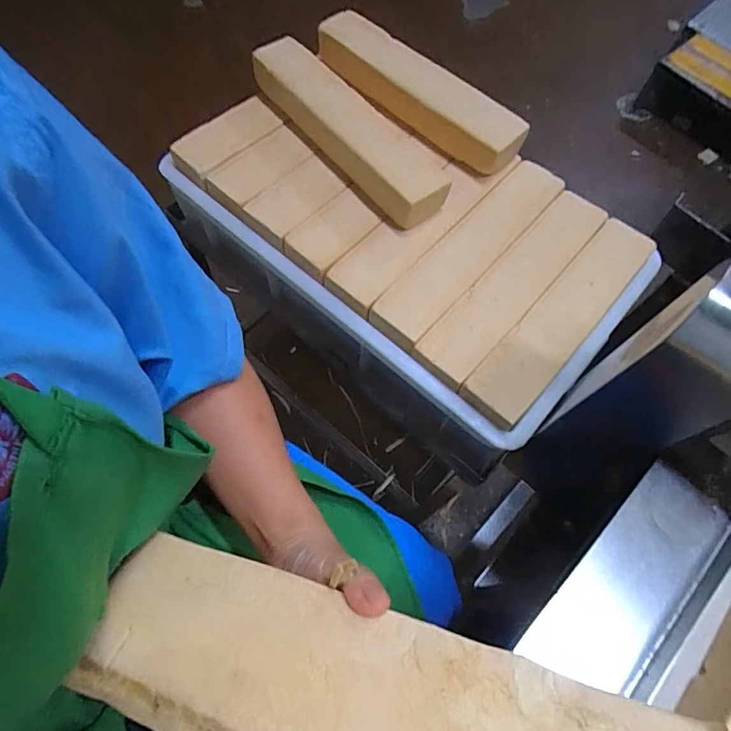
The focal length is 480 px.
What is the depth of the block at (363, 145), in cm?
68.8
